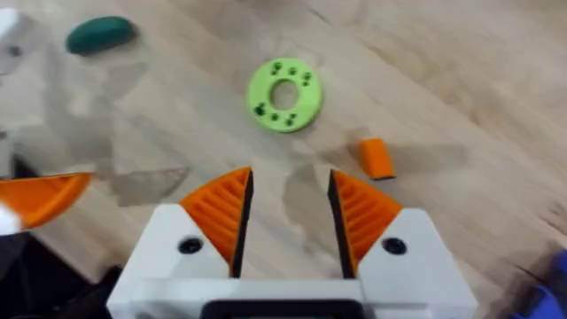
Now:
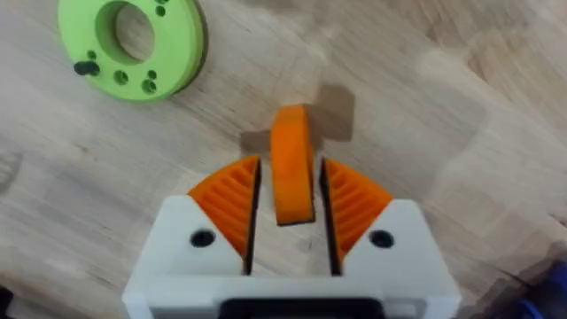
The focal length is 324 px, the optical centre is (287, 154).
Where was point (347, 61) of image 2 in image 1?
[400, 115]
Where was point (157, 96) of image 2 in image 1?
[292, 127]
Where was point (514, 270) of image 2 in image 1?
[525, 265]
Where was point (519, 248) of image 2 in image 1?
[525, 245]
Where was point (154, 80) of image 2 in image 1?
[293, 119]
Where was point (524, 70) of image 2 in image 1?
[502, 122]
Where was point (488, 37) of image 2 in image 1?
[478, 104]
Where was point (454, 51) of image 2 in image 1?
[460, 111]
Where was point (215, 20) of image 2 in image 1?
[326, 91]
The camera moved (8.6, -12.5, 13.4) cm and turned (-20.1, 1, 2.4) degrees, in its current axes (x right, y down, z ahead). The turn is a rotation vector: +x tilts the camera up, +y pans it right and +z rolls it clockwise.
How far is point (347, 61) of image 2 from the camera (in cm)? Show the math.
Same point in image 1: (400, 115)
Lens distortion: small
Without the rotation = (400, 115) rotated by (20.1, -1, -2.4) degrees = (402, -16)
Disparity in y = -16 - 61 = -77 px
Pixels from centre = -16 - 154 = -170 px
Depth = (focal length * move down - pixels from centre * move ahead) / disparity = (324 * (-12.5) - (-170) * 13.4) / (-77) = (-4050 - (-2278)) / (-77) = -1772 / (-77) = 23.0 cm
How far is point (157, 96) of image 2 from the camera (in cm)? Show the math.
Same point in image 1: (292, 127)
Lens distortion: small
Without the rotation = (292, 127) rotated by (20.1, -1, -2.4) degrees = (283, 4)
Disparity in x = 283 - 157 = 126 px
Pixels from centre = 283 - 287 = -4 px
Depth = (focal length * move right - pixels from centre * move ahead) / disparity = (324 * 8.6 - (-4) * 13.4) / 126 = (2786.4 - (-53.6)) / 126 = 2840 / 126 = 22.5 cm
